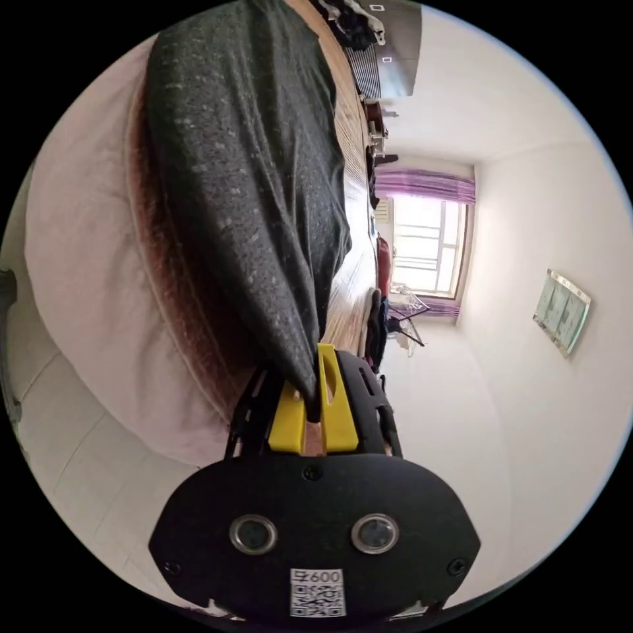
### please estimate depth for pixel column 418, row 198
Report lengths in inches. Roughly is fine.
Pixel column 418, row 198 sits about 124 in away.

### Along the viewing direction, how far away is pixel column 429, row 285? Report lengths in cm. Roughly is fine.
Around 427 cm.

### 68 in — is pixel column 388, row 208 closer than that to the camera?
Nope

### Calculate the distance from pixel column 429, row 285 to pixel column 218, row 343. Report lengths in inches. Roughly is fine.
Around 208 in.

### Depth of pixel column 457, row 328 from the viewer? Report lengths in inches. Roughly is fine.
Estimated at 161 in.

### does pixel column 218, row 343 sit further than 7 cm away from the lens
Yep

